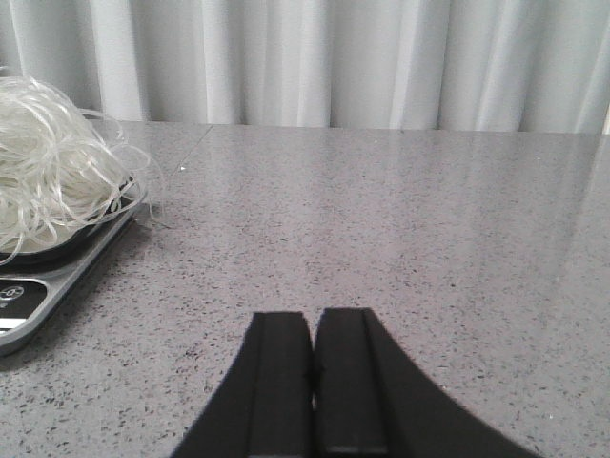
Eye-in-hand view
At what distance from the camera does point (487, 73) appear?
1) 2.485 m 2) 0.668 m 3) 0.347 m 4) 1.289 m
2)

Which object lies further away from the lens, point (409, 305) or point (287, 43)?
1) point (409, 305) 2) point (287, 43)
2)

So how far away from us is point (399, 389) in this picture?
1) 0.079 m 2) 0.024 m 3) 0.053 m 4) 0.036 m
1)

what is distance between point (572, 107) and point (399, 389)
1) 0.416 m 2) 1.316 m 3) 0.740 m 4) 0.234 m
3)

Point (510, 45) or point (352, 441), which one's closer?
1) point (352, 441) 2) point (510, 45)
1)

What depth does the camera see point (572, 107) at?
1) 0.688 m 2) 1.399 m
1)

